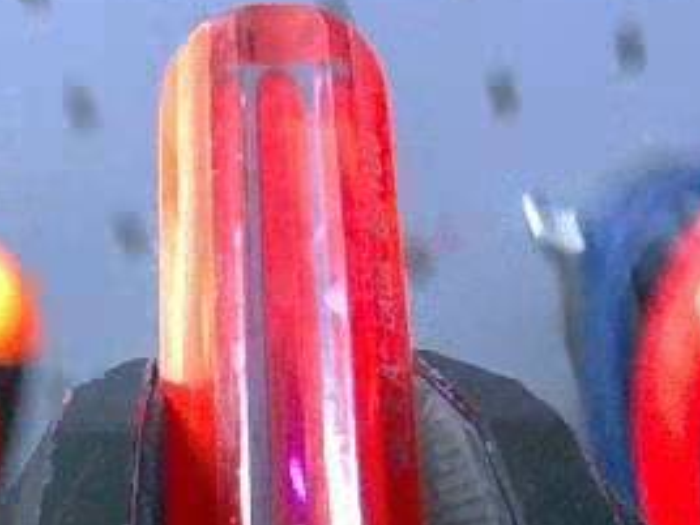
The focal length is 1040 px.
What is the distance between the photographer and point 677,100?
0.713 ft

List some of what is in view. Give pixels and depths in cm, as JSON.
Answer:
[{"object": "red-handled screwdriver", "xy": [280, 427], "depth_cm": 8.6}]

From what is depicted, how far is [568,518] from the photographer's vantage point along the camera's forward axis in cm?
7.3

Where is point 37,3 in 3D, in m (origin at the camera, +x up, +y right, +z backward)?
(0.050, -0.060, -0.193)

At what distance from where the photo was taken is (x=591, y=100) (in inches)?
8.42

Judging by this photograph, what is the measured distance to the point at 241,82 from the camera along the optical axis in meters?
0.102

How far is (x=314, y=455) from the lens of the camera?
0.282 feet

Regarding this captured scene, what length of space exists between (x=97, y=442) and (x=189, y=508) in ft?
0.037

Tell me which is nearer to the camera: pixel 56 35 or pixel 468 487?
pixel 468 487

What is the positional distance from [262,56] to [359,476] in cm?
4.3

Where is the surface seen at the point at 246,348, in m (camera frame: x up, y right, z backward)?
(-0.008, -0.009, -0.090)

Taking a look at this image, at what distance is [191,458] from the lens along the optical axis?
0.285ft

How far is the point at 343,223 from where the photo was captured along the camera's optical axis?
0.096 meters

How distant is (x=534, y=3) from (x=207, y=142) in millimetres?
125

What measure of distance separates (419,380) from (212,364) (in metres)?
0.018

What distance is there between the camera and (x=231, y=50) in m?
0.104
